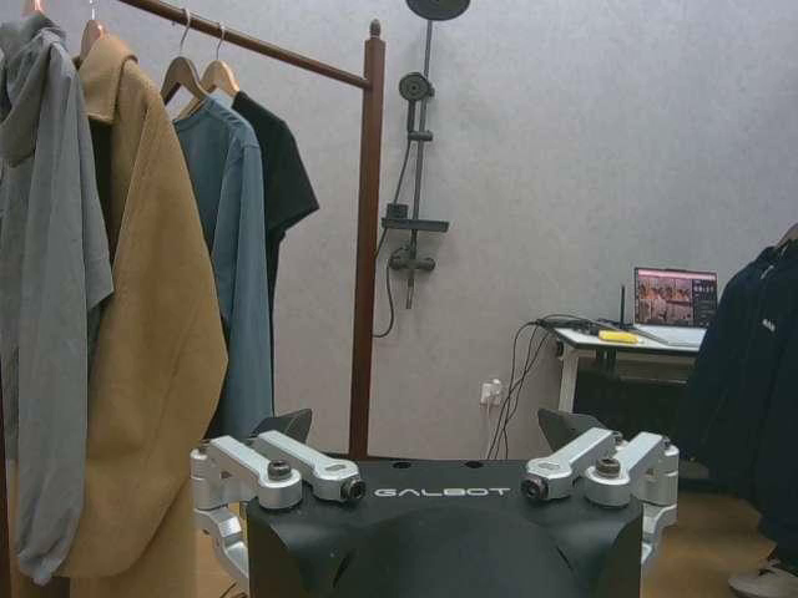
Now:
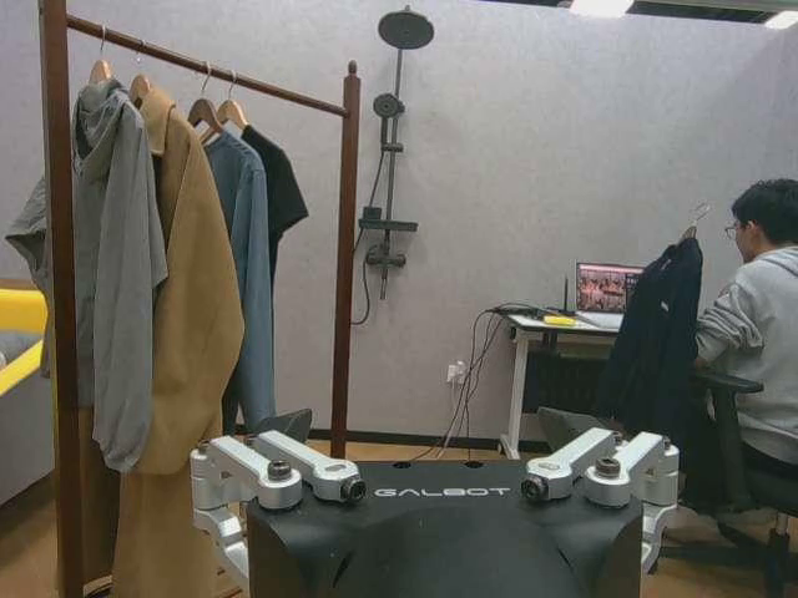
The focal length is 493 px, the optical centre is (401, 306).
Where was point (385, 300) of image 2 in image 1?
[412, 310]
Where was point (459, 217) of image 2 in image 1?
[496, 215]
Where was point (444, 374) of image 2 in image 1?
[477, 393]
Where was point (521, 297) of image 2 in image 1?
[568, 306]
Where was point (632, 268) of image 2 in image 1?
[700, 274]
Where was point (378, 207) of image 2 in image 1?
[404, 204]
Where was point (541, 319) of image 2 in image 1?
[596, 334]
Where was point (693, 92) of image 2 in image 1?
[774, 67]
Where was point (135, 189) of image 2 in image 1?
[62, 168]
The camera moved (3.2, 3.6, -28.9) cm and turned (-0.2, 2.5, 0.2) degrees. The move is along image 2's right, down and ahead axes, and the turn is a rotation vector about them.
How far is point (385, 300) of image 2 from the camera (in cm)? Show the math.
Match in image 1: (412, 310)
Lens distortion: small
Corrected for the turn = (412, 310) rotated by (0.2, -2.5, -0.2) degrees = (390, 308)
Shift in y = 308 - 300 = 8 px, too small to triangulate
Estimated depth ≈ 246.5 cm
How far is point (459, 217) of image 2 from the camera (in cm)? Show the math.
Match in image 1: (496, 215)
Lens distortion: small
Corrected for the turn = (496, 215) rotated by (0.2, -2.5, -0.2) degrees = (474, 214)
Shift in x = 474 - 459 = 15 px
Pixels from centre = 474 - 401 = 73 px
Depth = (focal length · move right - pixels from centre · move ahead) / shift = (493 · 3.2 - 73 · (-28.9)) / 15 = (1577.6 - (-2109.7)) / 15 = 3687.3 / 15 = 245.8 cm
